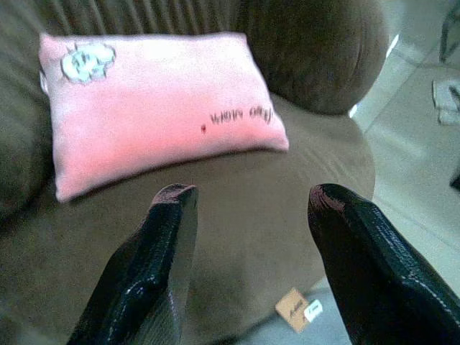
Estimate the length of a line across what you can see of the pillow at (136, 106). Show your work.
Actual span ≈ 35.4 cm
Edges: (52, 118), (267, 90)
Apparent span = √((267 − 52)² + (118 − 90)²) = 217 px
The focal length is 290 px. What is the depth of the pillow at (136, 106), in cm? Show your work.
Distance from the camera = focal length × actual span ÷ apparent span = 290 × 35.4 ÷ 217 = 47.3 cm
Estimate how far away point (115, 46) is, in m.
0.480
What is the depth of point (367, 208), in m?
0.074
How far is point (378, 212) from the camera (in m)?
0.073
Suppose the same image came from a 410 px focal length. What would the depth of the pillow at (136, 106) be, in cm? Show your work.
Distance from the camera = focal length × actual span ÷ apparent span = 410 × 35.4 ÷ 217 = 66.9 cm
